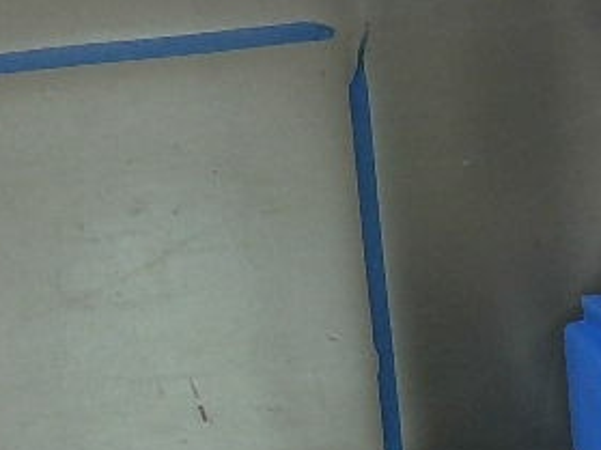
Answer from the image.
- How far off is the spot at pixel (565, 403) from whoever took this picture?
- About 531 mm.
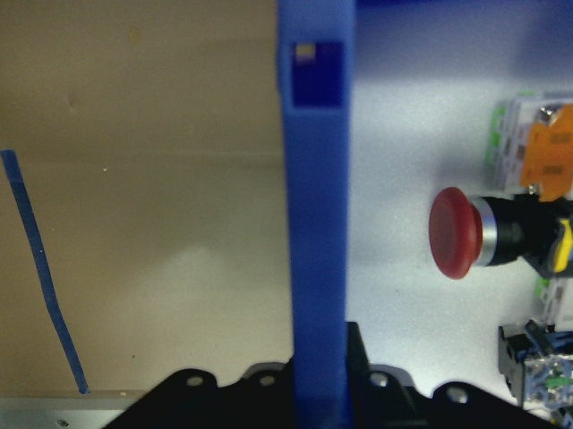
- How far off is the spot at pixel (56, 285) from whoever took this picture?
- About 316 mm.
